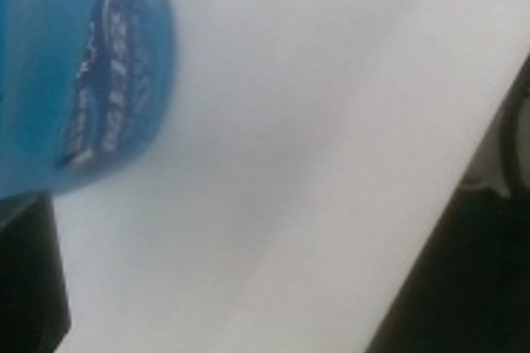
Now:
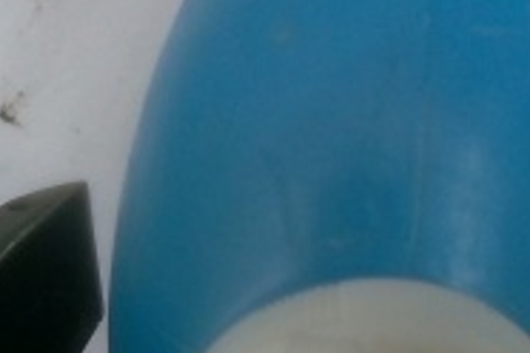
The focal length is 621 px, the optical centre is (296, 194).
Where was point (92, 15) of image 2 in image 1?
out of view
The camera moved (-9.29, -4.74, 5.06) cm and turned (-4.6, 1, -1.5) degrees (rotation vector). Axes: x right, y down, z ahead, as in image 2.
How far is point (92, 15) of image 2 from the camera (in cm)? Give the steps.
Match in image 1: out of view, so can't triangulate
Depth by eye ≈ 20.7 cm
